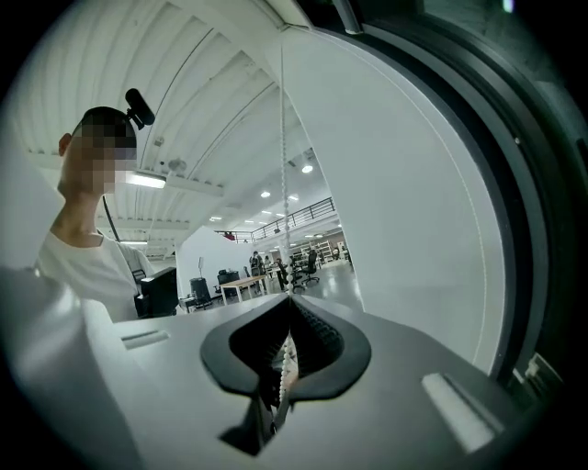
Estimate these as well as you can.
[request] Does the point at (211,148) appear deeper in the image than the point at (237,108)?
[reply] Yes
[request] how far is it the point at (237,108) to the point at (257,245)
Roughly is fine.
[reply] Approx. 4.1 metres
[request] Which is further into the scene, the point at (217,288) or the point at (250,142)?
[reply] The point at (217,288)
[request] Looking at this photo, what's the depth of the point at (240,174)? Roughly is fine.
[reply] Approx. 1.9 metres
[request] Say the depth of the point at (257,245). Roughly is fine.
[reply] Approx. 4.7 metres
